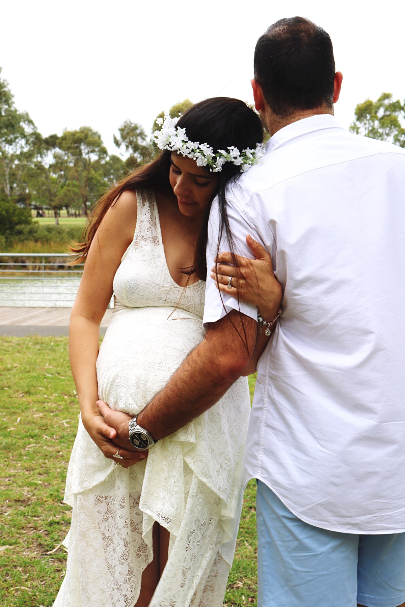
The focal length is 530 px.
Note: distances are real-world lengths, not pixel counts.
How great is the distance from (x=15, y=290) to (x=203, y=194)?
13326 mm

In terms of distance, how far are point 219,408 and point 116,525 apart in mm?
592

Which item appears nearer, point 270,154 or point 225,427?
point 270,154

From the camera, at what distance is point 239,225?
61.8 inches

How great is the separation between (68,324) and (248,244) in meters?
8.76

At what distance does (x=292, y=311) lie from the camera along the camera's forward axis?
1.56m

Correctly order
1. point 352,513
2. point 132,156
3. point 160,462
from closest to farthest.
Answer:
1. point 352,513
2. point 160,462
3. point 132,156

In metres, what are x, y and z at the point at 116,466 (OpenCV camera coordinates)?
(-0.33, 0.62, 2.00)

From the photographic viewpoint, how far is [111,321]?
2227 millimetres

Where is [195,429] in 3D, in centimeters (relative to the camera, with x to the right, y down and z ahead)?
(-3, 46, 191)

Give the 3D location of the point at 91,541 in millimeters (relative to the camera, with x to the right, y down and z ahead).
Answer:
(-432, 931, 2057)

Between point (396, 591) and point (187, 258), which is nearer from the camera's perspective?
point (396, 591)

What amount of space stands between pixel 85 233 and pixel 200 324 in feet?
2.58

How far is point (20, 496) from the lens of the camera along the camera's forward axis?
3.89m

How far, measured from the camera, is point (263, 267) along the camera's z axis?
154 centimetres

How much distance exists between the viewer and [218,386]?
167 centimetres

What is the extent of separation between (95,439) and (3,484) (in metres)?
2.57

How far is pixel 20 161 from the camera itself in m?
40.9

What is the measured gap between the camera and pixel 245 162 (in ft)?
5.82

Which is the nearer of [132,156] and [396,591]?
[396,591]

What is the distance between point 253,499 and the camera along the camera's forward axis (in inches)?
162

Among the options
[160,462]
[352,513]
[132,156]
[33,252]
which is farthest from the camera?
[132,156]

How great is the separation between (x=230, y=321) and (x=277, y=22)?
0.96 metres
